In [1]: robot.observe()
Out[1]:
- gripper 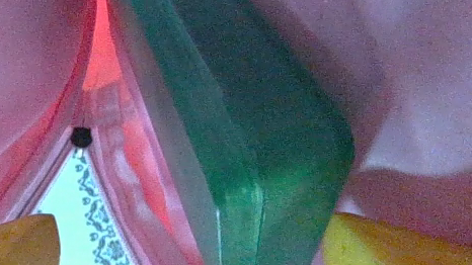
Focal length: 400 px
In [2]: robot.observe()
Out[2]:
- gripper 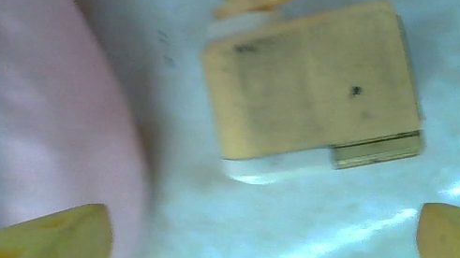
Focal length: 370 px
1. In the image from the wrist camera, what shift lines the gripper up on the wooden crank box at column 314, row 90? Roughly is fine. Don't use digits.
Right: two centimetres, up: one centimetre
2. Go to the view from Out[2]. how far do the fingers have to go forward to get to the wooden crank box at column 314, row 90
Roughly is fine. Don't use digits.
Five centimetres
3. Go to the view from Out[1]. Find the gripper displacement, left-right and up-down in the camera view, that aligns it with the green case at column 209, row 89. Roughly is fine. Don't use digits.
Right: zero centimetres, up: three centimetres
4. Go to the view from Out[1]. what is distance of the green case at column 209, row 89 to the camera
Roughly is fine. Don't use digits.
Eight centimetres
